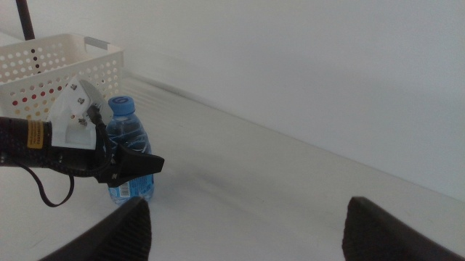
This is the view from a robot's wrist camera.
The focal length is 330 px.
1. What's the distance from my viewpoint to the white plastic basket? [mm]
712
